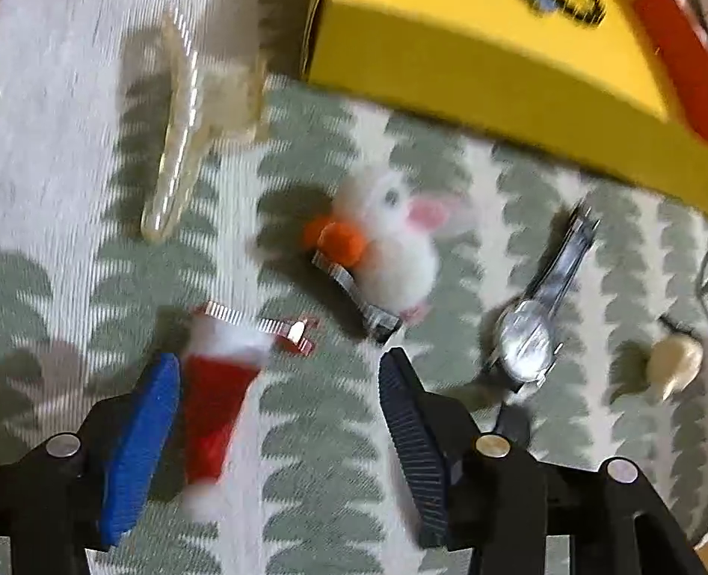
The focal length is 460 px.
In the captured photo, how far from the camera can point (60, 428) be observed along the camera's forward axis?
132 mm

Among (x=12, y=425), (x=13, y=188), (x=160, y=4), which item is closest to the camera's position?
(x=12, y=425)

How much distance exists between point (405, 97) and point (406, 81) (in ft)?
0.037

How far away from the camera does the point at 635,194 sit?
25.1cm

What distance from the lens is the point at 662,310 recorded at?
0.246m

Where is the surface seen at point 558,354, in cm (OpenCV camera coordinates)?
(10.5, 3.5, 21.9)

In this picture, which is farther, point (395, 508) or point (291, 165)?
point (291, 165)

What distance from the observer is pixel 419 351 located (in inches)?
7.64

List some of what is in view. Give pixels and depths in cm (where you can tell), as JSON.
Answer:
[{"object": "clear comb", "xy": [179, 129]}, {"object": "red Santa-hat hair clip", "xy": [220, 413], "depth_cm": 13.7}, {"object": "yellow box", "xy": [419, 54], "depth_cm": 17.6}, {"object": "silver watch", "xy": [531, 339], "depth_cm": 21.2}, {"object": "cream pendant", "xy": [673, 365]}, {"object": "white fluffy clip", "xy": [389, 226], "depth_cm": 16.6}]

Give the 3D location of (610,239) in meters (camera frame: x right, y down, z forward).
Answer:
(0.154, -0.024, 0.243)

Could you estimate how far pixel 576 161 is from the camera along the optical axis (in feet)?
0.810

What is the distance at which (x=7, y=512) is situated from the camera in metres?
0.054

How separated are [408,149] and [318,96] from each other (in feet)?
0.164

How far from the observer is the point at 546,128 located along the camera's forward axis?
0.213m

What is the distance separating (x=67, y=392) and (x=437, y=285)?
15.7cm

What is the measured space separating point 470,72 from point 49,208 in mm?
188

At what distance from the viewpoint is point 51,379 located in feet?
0.444

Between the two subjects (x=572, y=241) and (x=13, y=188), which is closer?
(x=13, y=188)
